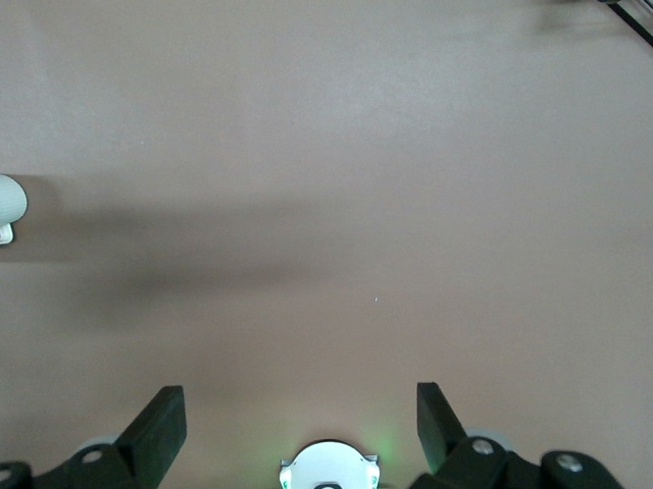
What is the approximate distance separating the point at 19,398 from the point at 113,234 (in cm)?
36.9

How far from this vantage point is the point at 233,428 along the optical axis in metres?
0.72

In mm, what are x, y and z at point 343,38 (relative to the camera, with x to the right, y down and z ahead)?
(20, -294, 554)

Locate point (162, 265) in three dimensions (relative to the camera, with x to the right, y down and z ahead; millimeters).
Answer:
(-270, 31, 640)

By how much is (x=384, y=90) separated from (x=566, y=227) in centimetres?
36.3

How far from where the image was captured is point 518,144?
1.946 ft

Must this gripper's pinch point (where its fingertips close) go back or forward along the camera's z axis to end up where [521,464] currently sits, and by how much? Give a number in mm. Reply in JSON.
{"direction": "back", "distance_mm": 59}

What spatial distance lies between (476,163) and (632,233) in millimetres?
285

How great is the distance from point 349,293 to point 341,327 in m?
0.06

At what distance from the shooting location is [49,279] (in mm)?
644

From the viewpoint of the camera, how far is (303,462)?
28.10 inches

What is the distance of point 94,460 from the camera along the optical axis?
10.1 cm

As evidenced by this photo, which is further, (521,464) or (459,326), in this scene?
(459,326)

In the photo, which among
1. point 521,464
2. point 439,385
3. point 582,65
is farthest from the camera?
point 439,385

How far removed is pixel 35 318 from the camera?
0.66 m

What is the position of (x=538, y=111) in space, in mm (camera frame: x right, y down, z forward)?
(310, -200, 581)

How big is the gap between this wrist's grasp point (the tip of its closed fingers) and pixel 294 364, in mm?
546

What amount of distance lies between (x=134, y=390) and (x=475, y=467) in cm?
74.4

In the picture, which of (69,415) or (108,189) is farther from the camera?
(69,415)

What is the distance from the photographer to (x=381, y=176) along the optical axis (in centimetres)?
60.5

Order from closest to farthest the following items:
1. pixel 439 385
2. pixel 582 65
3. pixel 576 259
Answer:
pixel 582 65
pixel 576 259
pixel 439 385

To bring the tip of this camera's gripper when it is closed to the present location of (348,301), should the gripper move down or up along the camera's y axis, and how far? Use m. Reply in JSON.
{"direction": "down", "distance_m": 0.032}

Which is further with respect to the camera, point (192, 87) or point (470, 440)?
point (192, 87)

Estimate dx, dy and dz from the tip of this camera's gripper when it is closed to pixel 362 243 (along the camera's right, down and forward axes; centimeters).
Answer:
(6.4, -6.3, 46.9)

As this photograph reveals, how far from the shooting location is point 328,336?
675 millimetres

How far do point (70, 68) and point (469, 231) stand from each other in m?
0.64

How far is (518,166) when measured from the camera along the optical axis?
60.2 cm
